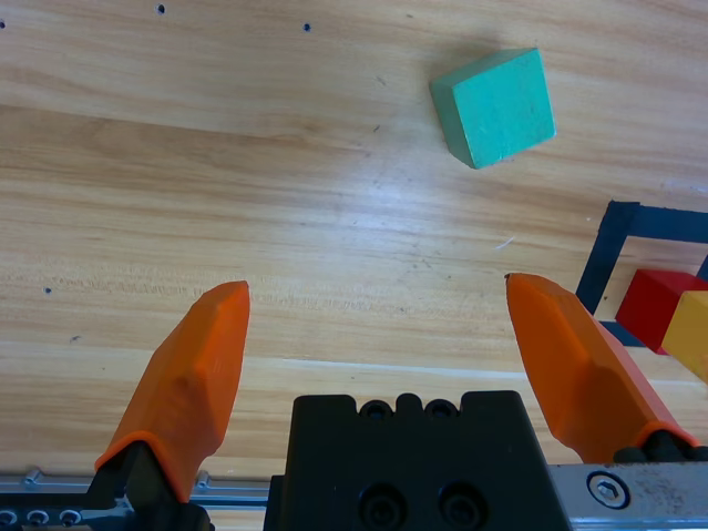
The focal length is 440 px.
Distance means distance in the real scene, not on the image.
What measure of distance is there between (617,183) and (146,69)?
0.264 metres

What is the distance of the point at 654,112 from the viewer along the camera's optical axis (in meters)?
0.241

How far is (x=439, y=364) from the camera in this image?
300 millimetres

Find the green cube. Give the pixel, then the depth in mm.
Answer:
[494,106], 192 mm

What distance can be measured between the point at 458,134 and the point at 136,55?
157mm

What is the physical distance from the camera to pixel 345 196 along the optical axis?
0.244 meters

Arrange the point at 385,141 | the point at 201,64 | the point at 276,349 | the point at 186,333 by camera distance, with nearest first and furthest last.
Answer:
the point at 186,333
the point at 201,64
the point at 385,141
the point at 276,349

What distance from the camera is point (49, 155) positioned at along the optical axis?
0.220m

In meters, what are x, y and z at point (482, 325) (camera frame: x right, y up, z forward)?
(0.085, -0.040, 0.290)

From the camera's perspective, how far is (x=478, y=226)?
260 mm

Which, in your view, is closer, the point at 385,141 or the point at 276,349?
the point at 385,141

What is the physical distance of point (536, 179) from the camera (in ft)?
0.823

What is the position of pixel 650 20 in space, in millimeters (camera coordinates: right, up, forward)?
(151, 125, 221)

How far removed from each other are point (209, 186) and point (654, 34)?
0.245m

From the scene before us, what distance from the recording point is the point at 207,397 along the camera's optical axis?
0.098 meters

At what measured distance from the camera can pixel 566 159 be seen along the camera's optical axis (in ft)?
0.812

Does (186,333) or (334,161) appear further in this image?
(334,161)

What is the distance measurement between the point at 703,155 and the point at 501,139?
149 millimetres
